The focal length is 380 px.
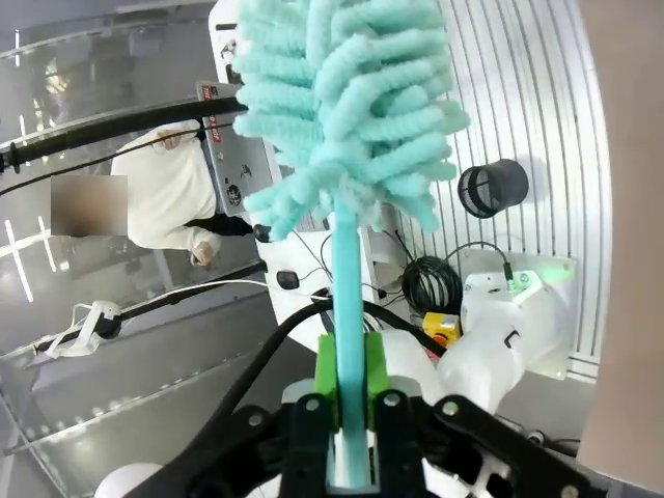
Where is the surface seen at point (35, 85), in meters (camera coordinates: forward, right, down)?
(1.746, -2.005, -1.155)

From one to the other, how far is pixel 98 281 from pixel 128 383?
0.71 meters

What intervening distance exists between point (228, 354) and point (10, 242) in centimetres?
173.7

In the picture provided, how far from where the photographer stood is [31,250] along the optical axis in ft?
5.97

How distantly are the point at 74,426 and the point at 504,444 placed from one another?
278.9cm

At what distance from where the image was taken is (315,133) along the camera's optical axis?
107 millimetres

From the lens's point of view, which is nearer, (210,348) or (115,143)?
(115,143)

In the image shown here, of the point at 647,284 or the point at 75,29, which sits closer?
the point at 647,284

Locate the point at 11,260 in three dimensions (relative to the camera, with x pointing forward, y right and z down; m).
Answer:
(1.733, -2.029, 0.027)

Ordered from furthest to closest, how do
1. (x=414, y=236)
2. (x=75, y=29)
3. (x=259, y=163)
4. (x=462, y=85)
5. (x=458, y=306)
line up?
(x=75, y=29) > (x=259, y=163) > (x=414, y=236) > (x=458, y=306) > (x=462, y=85)

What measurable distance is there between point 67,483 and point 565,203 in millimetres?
3084

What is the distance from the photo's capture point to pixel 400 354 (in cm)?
42.4

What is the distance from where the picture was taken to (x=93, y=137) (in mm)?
283

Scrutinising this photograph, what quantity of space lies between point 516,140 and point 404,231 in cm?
34.9

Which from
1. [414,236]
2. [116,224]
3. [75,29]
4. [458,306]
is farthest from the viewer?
[75,29]

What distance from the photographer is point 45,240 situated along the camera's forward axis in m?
1.87

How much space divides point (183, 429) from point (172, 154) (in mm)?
1971

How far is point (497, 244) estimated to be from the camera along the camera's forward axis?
63.7 centimetres

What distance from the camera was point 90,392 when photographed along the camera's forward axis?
79.24 inches

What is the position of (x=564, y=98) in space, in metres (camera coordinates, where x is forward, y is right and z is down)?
(0.450, 0.349, -0.239)

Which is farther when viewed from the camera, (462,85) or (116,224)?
(116,224)

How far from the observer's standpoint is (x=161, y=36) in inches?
87.10

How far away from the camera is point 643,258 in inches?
12.47
